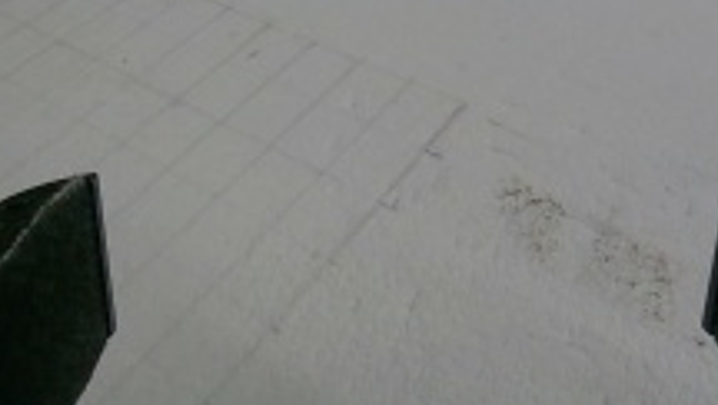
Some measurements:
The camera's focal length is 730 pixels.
How much distance lies between the spot at (x=656, y=277) and the spot at (x=609, y=194), point to point (m)?
approximately 0.028 meters

Give the depth of the spot at (x=609, y=194) relative to the camera. In m, please.
approximately 0.200 meters

The spot at (x=58, y=1): how much farther than the spot at (x=427, y=94) (m)?
approximately 0.040 meters

In this photo, does the spot at (x=28, y=78) lie less than 0.15 meters from the point the shot was taken from? (Y/N)
N

Relative to the camera, is the spot at (x=340, y=287) nearer than the spot at (x=477, y=87)? (Y/N)
Y

